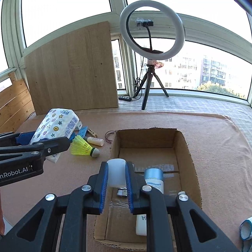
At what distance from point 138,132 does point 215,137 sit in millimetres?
285

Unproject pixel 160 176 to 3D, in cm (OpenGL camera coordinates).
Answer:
(7.5, -10.4, -22.6)

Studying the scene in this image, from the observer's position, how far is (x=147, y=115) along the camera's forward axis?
466 mm

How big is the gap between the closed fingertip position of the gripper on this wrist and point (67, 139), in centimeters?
7.2

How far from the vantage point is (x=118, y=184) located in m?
0.112

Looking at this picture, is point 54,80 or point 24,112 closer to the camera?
point 54,80

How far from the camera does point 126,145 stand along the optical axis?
12.89 inches

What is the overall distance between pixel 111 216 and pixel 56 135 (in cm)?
18.6

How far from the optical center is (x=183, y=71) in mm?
563

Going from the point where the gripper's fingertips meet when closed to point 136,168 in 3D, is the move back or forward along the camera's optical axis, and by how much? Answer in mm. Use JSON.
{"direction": "forward", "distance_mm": 151}

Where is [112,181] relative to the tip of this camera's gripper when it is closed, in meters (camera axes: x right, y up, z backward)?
(-0.004, -0.011, 0.014)

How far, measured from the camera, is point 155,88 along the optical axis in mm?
628

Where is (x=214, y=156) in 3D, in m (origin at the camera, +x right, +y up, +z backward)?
(0.261, -0.083, -0.272)

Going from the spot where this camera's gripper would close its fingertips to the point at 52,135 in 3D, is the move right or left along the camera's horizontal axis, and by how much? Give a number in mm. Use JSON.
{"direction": "left", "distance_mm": 82}

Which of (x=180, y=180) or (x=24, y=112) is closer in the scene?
(x=180, y=180)

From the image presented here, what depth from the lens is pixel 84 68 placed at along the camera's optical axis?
46.9 cm

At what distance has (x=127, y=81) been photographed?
0.576m

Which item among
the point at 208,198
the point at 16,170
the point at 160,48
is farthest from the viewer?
the point at 160,48

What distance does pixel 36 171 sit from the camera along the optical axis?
2.80 inches

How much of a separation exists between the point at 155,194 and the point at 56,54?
0.655 m

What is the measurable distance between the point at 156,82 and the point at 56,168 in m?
0.604

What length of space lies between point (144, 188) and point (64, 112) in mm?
135

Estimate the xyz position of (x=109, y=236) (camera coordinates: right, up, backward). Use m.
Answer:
(-0.025, -0.207, -0.151)

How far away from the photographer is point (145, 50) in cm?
40.6

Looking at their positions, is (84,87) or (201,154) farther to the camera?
(84,87)

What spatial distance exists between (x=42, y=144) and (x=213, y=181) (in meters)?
0.346

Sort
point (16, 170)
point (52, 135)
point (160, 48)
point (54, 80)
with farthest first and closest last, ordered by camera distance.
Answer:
point (54, 80) → point (160, 48) → point (52, 135) → point (16, 170)
